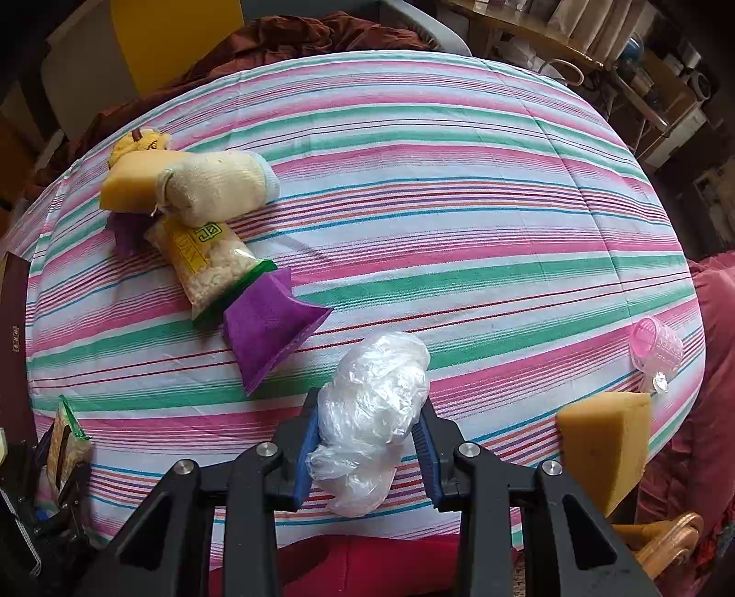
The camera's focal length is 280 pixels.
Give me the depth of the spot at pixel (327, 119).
~20.2 centimeters

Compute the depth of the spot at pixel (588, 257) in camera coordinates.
~17.6 centimeters

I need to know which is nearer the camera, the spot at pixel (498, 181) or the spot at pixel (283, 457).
the spot at pixel (283, 457)

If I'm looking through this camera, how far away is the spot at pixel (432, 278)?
~16.7 centimeters

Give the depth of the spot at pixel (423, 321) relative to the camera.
~16.0 centimeters

